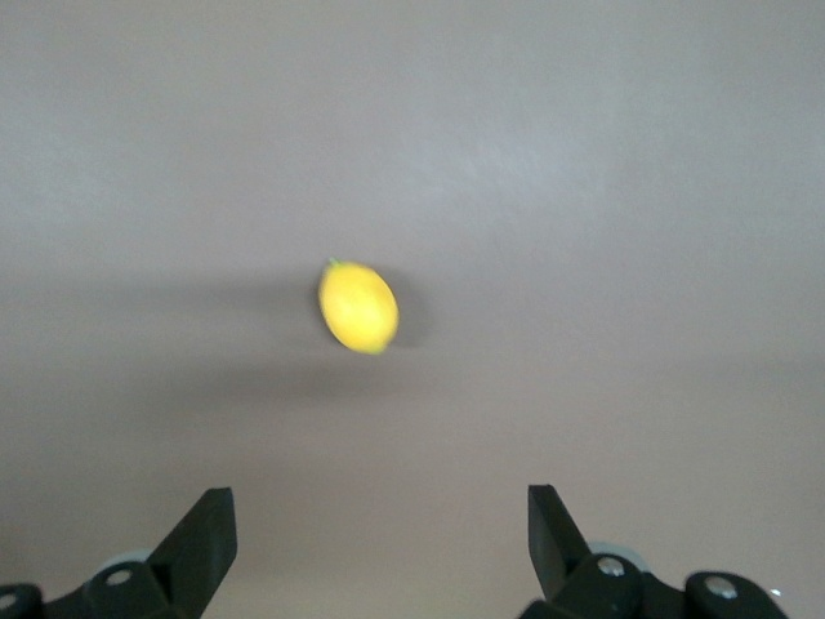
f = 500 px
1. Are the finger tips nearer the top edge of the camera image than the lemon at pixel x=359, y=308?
no
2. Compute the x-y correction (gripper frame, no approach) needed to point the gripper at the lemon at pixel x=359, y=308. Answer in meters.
left by 0.036 m / up by 0.031 m
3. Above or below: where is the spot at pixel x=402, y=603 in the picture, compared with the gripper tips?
below
